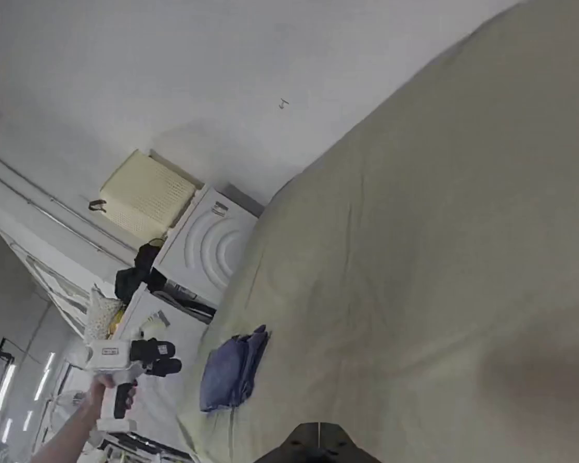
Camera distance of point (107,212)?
approx. 1.499 m
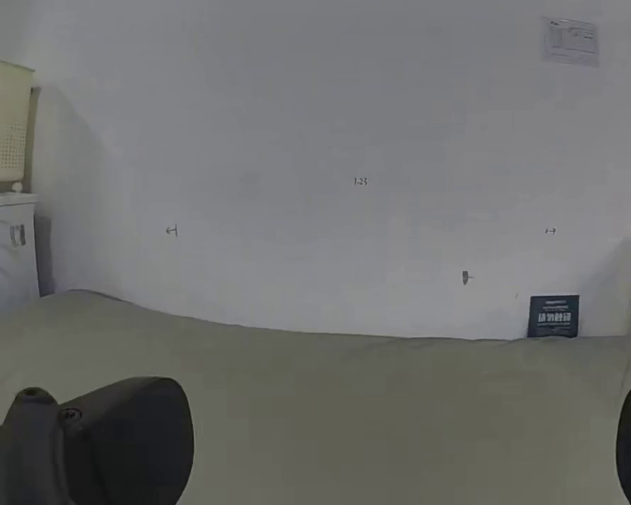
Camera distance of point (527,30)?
approx. 1.012 m
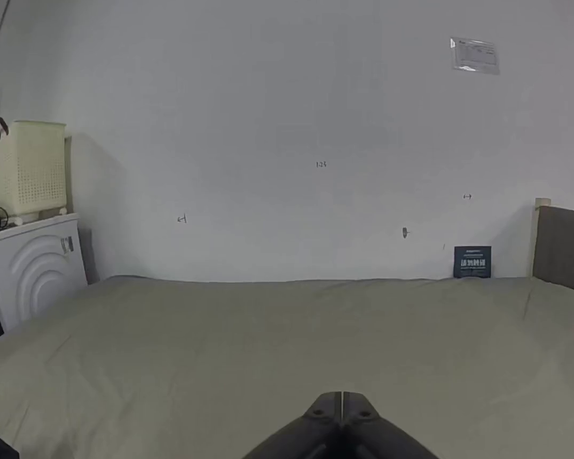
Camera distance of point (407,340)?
approx. 0.642 m
